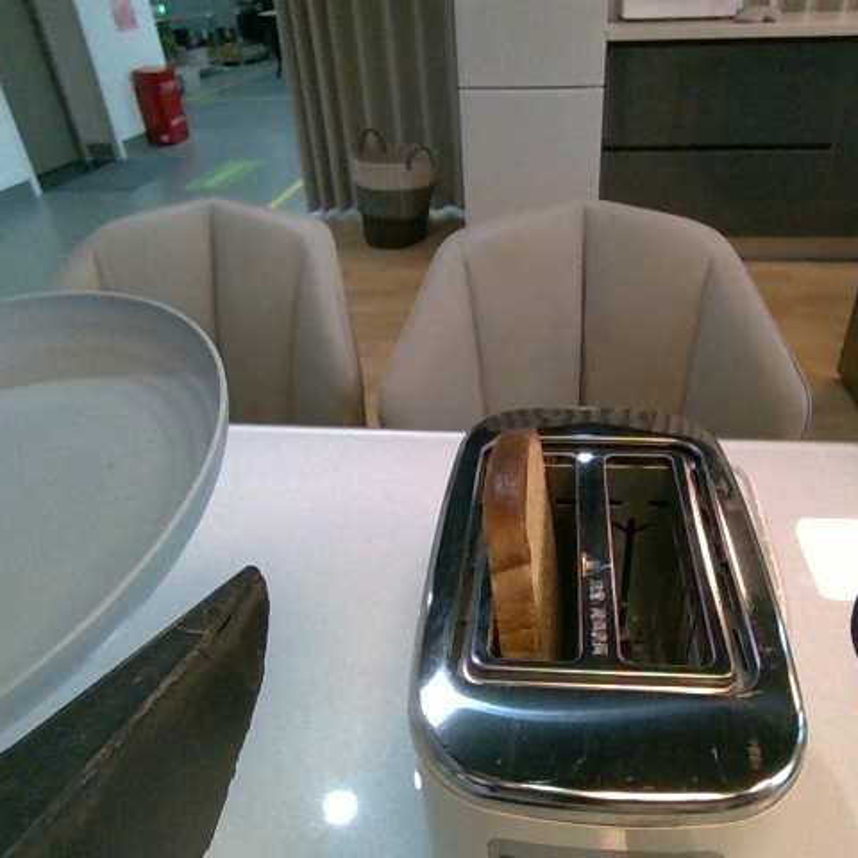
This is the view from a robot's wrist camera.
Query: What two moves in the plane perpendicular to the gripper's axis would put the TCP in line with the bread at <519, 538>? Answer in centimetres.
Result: left 0.1 centimetres; down 11.2 centimetres
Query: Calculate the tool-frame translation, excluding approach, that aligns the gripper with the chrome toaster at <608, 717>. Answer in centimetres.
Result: right 3.1 centimetres; down 14.6 centimetres
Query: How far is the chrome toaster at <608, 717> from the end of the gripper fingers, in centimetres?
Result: 17.8 centimetres
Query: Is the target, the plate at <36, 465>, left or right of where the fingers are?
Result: left
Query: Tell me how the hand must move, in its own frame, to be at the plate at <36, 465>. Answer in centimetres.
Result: left 16.6 centimetres; down 5.9 centimetres; forward 12.7 centimetres
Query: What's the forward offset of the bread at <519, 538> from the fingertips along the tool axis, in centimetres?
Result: 15.6 centimetres
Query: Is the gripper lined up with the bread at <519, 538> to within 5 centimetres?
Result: no
